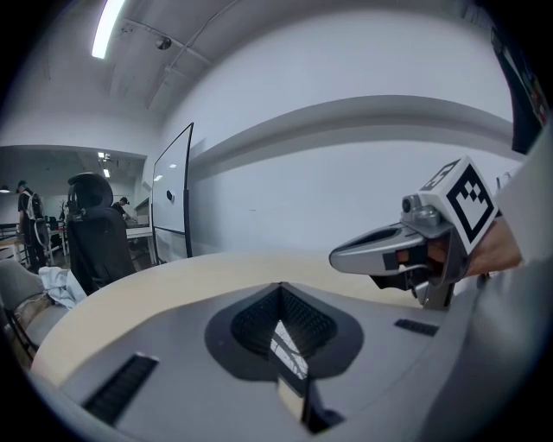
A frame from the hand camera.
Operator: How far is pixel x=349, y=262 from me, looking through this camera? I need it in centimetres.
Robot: 10.9 cm
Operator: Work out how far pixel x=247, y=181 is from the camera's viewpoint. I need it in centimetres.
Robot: 90.1 cm
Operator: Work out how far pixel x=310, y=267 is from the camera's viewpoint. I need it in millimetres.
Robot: 505 mm
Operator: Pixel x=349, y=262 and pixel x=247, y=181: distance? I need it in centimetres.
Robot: 89.9 cm
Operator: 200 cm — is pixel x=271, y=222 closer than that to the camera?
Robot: Yes
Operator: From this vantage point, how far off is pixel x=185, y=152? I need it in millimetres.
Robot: 824 mm
